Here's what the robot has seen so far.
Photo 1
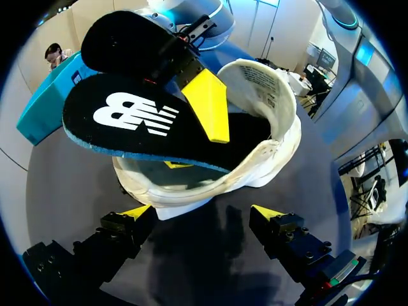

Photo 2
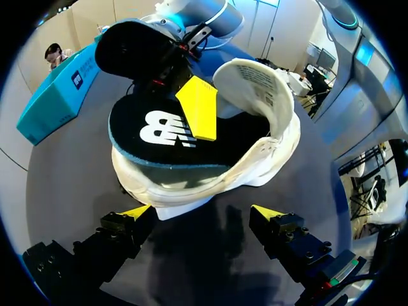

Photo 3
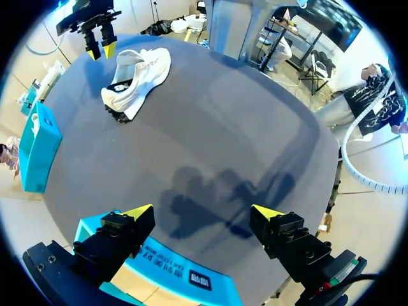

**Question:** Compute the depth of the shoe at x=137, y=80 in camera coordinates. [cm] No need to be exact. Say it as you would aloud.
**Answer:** Twenty-eight centimetres.

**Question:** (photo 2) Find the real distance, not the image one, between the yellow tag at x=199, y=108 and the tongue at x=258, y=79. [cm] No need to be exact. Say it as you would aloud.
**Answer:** Five centimetres.

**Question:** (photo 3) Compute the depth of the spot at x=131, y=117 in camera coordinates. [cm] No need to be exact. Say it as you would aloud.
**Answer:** Thirty-three centimetres.

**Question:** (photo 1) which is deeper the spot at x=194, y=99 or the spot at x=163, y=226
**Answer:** The spot at x=163, y=226.

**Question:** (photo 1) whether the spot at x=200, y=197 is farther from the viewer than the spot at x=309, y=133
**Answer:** No.

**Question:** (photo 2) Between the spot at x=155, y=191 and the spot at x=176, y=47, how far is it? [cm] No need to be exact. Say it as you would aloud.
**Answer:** Thirteen centimetres.

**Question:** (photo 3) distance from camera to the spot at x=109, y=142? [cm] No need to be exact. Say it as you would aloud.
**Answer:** Thirty-two centimetres.

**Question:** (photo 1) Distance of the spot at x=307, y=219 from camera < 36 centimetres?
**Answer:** Yes.

